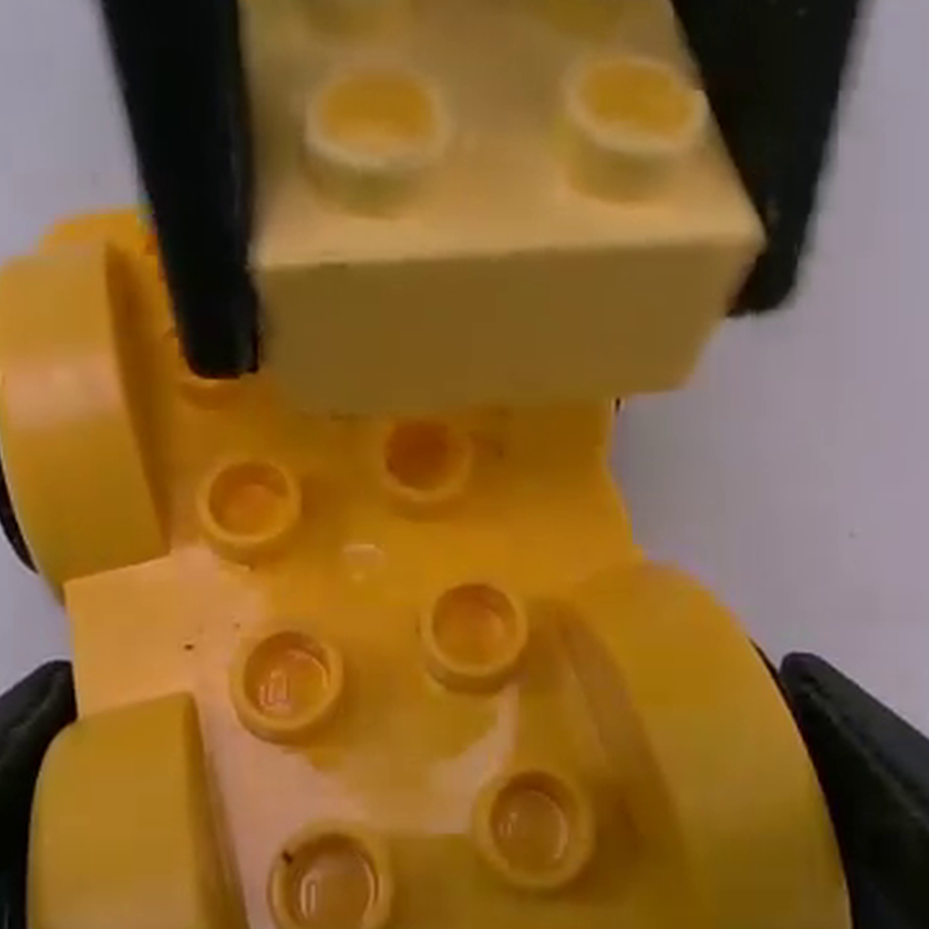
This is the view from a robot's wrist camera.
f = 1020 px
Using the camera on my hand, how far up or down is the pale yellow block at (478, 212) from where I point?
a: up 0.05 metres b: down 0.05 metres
a
